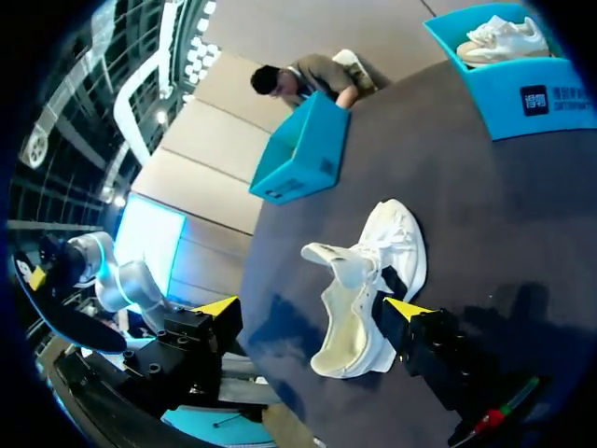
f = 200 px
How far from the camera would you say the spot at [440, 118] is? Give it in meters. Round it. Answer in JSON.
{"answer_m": 0.29}
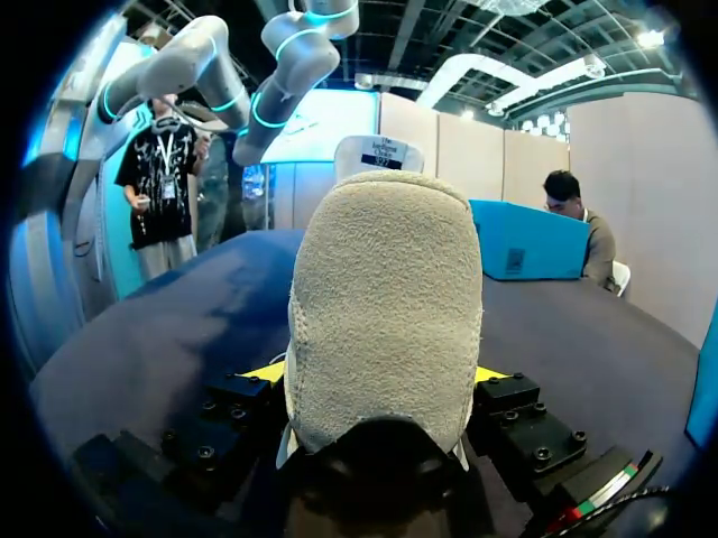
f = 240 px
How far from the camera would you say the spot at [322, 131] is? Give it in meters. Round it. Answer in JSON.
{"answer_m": 1.53}
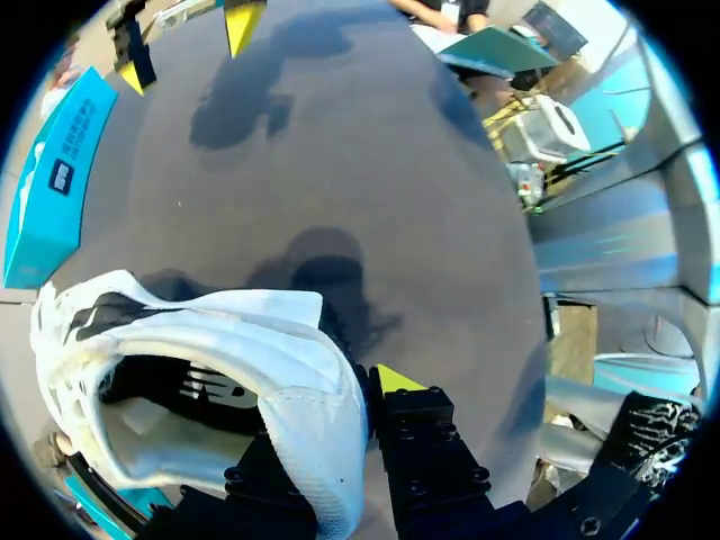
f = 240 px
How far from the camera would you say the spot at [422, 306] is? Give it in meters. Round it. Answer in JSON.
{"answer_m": 0.23}
